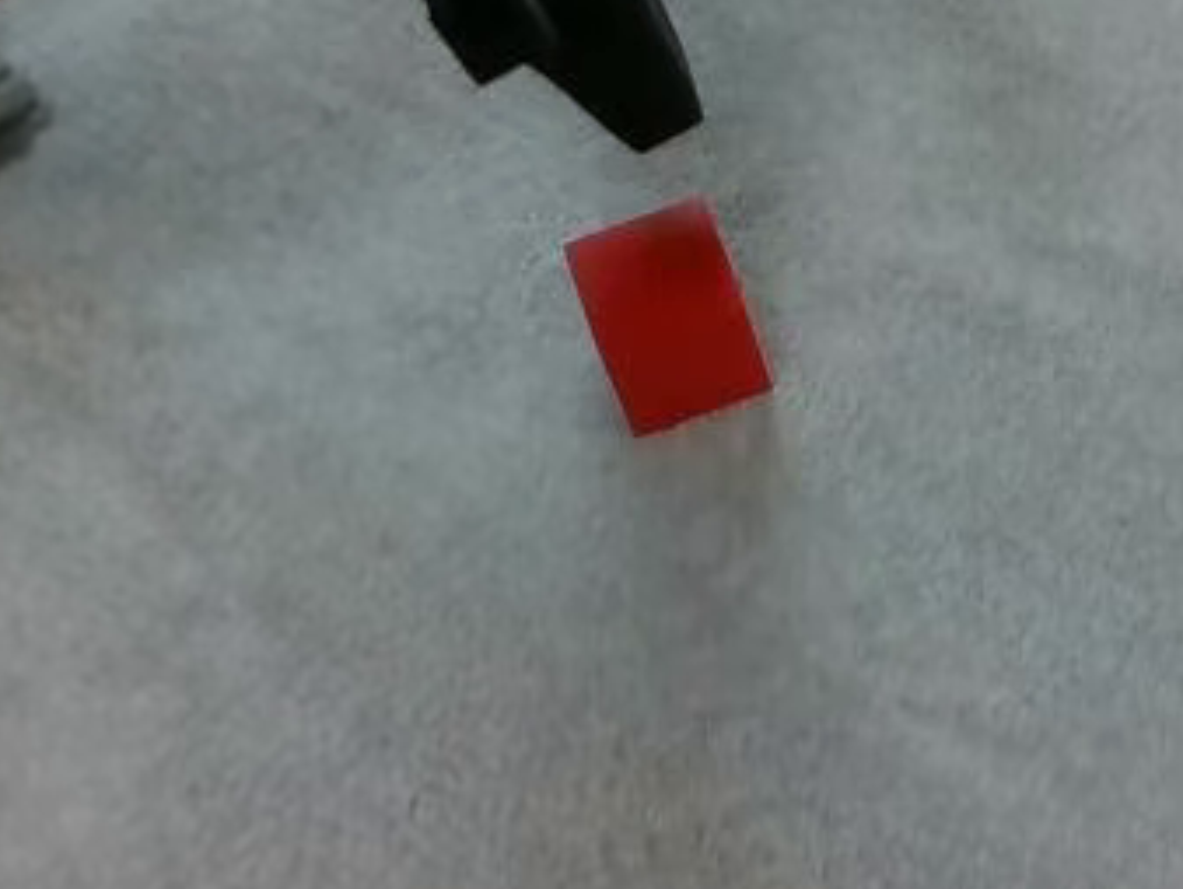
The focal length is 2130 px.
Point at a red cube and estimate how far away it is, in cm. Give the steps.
Position in the image: (670, 316)
Edge pixels: (633, 220), (703, 414)
Span in the image = √((703 - 633)² + (414 - 220)²) = 206 px
Actual span ≈ 5.4 cm
Depth = focal length × actual span / span in the image = 2130 × 5.4 / 206 = 55.8 cm
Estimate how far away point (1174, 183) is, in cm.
58.7
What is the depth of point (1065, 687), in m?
0.49
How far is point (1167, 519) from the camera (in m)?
0.52
